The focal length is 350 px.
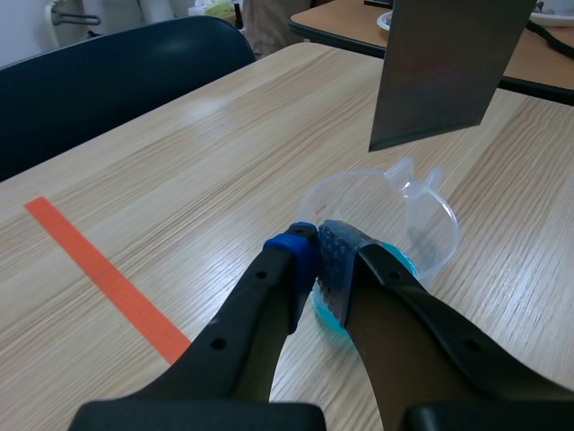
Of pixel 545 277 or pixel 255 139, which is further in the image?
pixel 255 139

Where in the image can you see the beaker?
(421, 211)

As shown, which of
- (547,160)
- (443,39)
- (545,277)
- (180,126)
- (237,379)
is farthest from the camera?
(180,126)

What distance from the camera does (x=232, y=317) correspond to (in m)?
0.077

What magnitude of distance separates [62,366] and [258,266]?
0.735 feet

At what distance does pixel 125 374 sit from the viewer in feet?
0.771

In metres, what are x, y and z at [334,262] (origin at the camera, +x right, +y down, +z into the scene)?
(0.015, 0.013, 0.117)

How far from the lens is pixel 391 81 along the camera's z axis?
0.328 ft

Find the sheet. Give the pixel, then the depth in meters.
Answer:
[444,67], 0.100 meters

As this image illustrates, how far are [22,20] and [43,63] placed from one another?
1.512 metres

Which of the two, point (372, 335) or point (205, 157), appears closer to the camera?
point (372, 335)

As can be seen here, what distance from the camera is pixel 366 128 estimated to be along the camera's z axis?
17.18 inches

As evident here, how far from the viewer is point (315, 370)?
232 millimetres

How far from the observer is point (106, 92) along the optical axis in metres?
0.476

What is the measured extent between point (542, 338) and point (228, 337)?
258 mm

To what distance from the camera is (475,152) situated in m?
0.393

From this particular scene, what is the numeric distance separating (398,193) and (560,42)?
22.28 inches

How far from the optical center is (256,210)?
34.2cm

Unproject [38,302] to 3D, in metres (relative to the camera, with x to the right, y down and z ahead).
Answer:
(-0.201, 0.064, 0.278)
